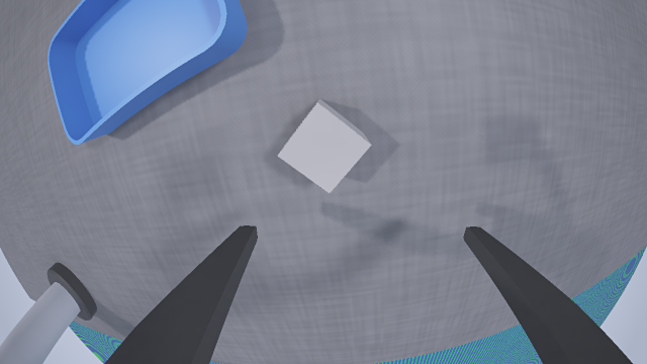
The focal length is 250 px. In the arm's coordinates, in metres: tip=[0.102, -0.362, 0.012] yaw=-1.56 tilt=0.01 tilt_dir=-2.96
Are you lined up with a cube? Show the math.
Cube: at (325, 147)
Spot straight below the gripper: (357, 192)
Gap right in the image ≈ -0.018 m
Gap up in the image ≈ 0.033 m
Image right, in the arm's axes = (cos(yaw), sin(yaw)) = (cos(-1.56), sin(-1.56)) = (0.011, -1.000)
Image up, in the arm's axes = (-sin(yaw), cos(yaw)) = (1.000, 0.011)
Move = gap right · image right + gap up · image up = -0.018 · (0.011, -1.000) + 0.033 · (1.000, 0.011) = (0.033, 0.018) m
Target = tip + move = (0.102, -0.362) + (0.033, 0.018) = (0.135, -0.344) m
Length of the move = √(0.033² + 0.018²) = 0.038 m
Lined up (within 0.02 m)? 0.038 ≥ 0.02, so no
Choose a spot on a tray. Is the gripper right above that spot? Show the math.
Tray: at (133, 56)
Spot straight below the gripper: (357, 192)
Gap right in the image ≈ -0.134 m
Gap up in the image ≈ 0.087 m
Image right, in the arm's axes = (cos(yaw), sin(yaw)) = (cos(-1.56), sin(-1.56)) = (0.011, -1.000)
Image up, in the arm's axes = (-sin(yaw), cos(yaw)) = (1.000, 0.011)
Move = gap right · image right + gap up · image up = -0.134 · (0.011, -1.000) + 0.087 · (1.000, 0.011) = (0.086, 0.135) m
Target = tip + move = (0.102, -0.362) + (0.086, 0.135) = (0.188, -0.227) m
Length of the move = √(0.086² + 0.135²) = 0.160 m
Lined up (within 0.02 m)? 0.160 ≥ 0.02, so no
